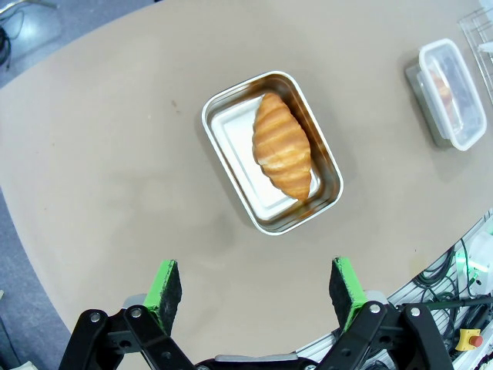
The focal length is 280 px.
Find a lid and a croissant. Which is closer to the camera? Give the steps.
Lid: pixel (449, 84), depth ≈ 42.2 cm
Croissant: pixel (281, 146), depth ≈ 33.9 cm
Compare the depths: 33.9 < 42.2
Answer: croissant
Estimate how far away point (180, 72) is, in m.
0.357
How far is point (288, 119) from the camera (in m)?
0.339
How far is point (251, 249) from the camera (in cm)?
38.5
